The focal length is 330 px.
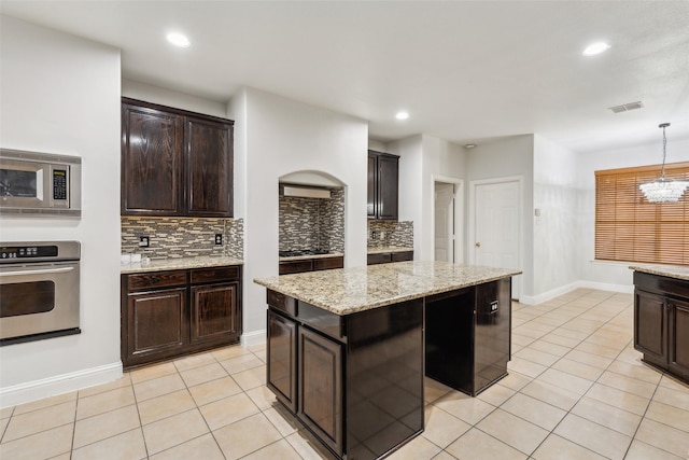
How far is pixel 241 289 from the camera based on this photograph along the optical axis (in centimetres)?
357

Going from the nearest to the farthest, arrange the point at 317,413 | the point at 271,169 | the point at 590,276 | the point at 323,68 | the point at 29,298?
the point at 317,413 → the point at 29,298 → the point at 323,68 → the point at 271,169 → the point at 590,276

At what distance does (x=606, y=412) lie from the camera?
93.2 inches

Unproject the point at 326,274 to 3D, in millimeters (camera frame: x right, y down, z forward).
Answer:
(-142, 353, 2641)

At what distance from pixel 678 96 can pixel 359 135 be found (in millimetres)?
3708

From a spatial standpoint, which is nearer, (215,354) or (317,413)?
(317,413)

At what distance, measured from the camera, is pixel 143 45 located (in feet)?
9.12

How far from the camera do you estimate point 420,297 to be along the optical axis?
207 centimetres

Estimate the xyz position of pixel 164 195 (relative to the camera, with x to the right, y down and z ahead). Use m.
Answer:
(-1.82, -0.35, 3.33)

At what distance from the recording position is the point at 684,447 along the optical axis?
77.8 inches

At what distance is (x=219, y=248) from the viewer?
4.05 m

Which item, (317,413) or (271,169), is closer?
(317,413)

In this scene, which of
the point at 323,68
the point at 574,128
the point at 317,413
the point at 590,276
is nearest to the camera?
the point at 317,413

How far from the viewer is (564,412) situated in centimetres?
237

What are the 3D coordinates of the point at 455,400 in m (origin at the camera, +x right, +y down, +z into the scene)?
(0.85, 1.30, 2.52)

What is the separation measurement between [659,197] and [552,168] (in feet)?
4.92

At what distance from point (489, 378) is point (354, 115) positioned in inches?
138

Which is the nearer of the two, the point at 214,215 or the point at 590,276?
the point at 214,215

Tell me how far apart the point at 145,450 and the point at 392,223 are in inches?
185

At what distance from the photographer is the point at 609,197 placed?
6.41 meters

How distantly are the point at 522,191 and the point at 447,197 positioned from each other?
1.33 metres

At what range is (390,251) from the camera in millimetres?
5145

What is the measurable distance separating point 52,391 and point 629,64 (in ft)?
18.4
